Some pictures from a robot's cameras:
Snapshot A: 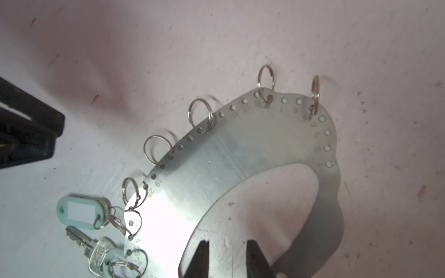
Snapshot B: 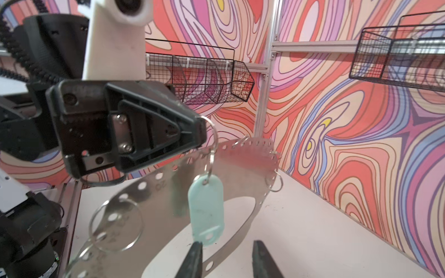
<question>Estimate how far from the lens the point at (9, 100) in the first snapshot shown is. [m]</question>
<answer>0.103 m</answer>
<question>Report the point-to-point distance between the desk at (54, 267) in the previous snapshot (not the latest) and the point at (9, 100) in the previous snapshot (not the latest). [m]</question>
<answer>0.134 m</answer>
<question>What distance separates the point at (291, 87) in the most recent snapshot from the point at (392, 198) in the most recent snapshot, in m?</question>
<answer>0.475 m</answer>
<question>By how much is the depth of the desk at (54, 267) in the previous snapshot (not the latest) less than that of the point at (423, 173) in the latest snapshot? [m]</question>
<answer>0.295 m</answer>
